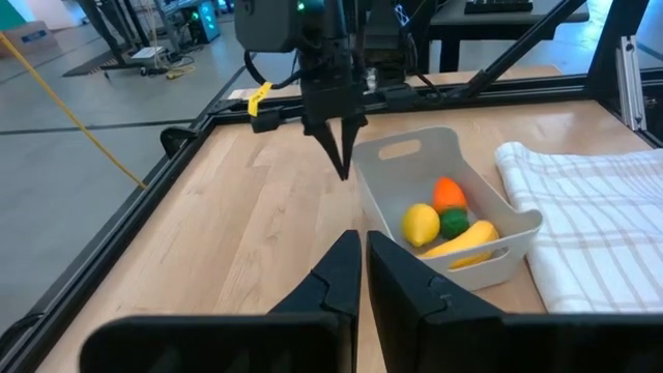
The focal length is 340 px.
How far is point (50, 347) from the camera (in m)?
0.343
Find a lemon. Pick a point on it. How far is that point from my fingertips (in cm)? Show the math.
Where the fingertips would meet: pixel (365, 248), depth ~ 11.0 cm
Lemon: pixel (420, 222), depth ~ 36.4 cm
Ahead = object depth - fingertip depth = 36.4 - 11.0 = 25.4 cm
Right of the fingertips ~ 8.3 cm
Down from the fingertips ~ 1.6 cm
Distance = sqrt(ahead**2 + right**2 + down**2) = sqrt(25.4**2 + 8.3**2 + 1.6**2) = 26.8 cm
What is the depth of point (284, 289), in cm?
36.7
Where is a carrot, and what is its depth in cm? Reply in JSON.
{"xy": [448, 194], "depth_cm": 38.9}
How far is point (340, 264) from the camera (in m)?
0.079
